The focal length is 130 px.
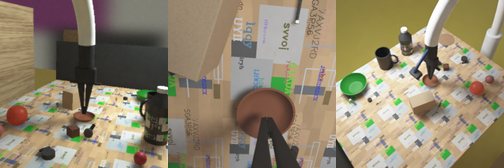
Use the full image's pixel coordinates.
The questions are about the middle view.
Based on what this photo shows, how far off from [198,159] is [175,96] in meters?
0.115

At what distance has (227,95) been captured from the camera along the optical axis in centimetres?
18.9

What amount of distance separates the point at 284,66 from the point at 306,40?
0.043m

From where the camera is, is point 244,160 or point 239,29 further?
point 244,160

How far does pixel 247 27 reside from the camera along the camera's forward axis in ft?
0.529

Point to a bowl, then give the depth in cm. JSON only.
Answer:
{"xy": [265, 107], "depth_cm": 19.0}

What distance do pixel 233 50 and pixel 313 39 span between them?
103 mm

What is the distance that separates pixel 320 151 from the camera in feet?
0.723

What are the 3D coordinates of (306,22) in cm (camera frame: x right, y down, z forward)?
(6.7, -7.5, 15.9)

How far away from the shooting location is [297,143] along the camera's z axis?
0.706 feet

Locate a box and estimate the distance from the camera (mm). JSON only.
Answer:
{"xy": [187, 34], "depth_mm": 96}

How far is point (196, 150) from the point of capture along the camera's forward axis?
0.716 feet

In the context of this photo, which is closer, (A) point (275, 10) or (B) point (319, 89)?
(A) point (275, 10)

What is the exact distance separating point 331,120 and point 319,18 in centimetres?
14.8

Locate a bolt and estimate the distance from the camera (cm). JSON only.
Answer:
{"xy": [298, 12], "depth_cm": 15.2}

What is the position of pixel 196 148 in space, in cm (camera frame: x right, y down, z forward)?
(-9.0, 10.4, 21.7)

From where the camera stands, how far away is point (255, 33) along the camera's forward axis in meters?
0.163

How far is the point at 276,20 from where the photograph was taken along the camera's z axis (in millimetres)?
159

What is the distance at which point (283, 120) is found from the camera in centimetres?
19.2
